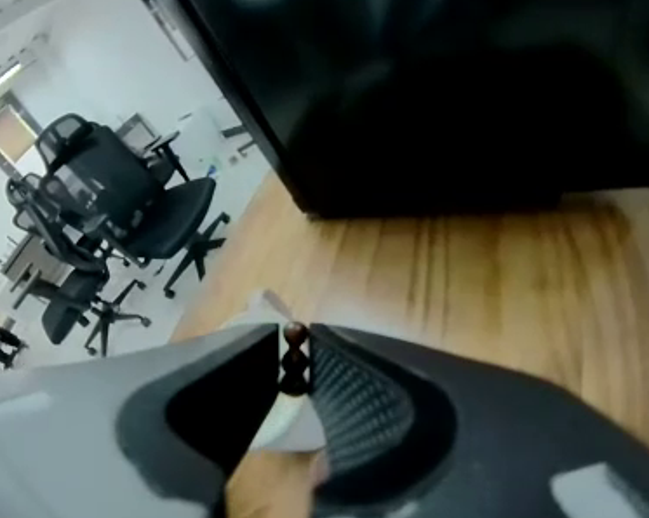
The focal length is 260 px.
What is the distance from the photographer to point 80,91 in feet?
8.028

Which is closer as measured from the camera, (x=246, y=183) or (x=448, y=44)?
(x=448, y=44)

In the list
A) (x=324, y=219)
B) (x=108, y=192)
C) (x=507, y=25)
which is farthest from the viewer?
(x=108, y=192)

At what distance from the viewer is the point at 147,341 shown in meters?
1.363

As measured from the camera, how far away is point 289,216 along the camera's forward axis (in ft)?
1.128

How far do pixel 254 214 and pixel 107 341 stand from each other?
1.750 metres

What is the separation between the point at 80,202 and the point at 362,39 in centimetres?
152.2

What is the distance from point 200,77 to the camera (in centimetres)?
194.9

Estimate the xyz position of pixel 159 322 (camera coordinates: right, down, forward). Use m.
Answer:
(-0.970, 0.419, 1.406)

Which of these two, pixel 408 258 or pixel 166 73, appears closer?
pixel 408 258

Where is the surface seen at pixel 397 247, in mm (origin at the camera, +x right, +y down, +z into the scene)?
(72, -10, 256)

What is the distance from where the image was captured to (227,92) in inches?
7.48

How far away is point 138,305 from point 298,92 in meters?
1.945

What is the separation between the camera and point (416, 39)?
119mm

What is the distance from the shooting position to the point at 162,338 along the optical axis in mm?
1326

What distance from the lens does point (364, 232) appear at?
0.925 ft

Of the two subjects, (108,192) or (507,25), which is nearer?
(507,25)

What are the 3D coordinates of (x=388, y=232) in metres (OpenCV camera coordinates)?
(0.067, -0.027, 0.269)

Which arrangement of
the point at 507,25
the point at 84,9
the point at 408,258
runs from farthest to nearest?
the point at 84,9
the point at 408,258
the point at 507,25

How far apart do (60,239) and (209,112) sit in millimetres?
2023

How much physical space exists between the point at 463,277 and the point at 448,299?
0.078 feet

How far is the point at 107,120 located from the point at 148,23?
2.367 meters

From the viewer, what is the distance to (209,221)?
5.801 feet
